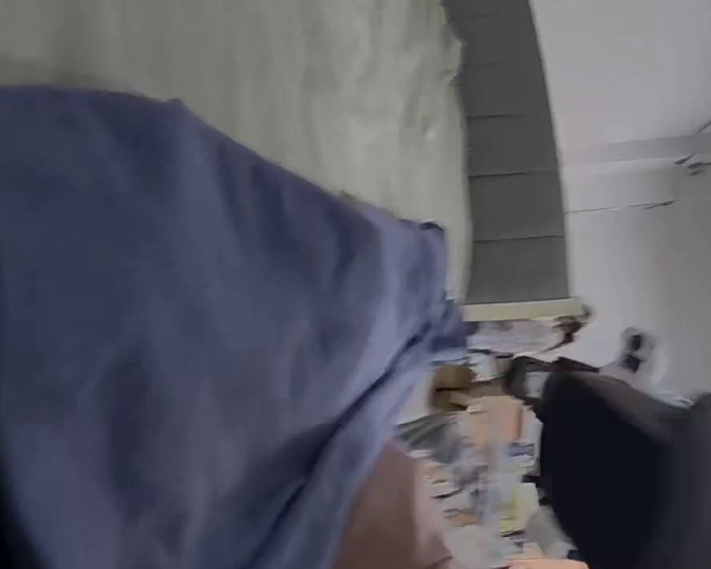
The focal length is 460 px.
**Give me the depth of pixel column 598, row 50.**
The depth is 212.4 centimetres.

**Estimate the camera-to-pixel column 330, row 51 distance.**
Somewhere near 25.0 centimetres.

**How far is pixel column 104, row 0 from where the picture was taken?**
It's 8.3 centimetres away.

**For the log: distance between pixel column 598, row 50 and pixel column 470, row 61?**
Approximately 162.4 centimetres.

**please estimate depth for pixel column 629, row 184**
419.4 centimetres from the camera.

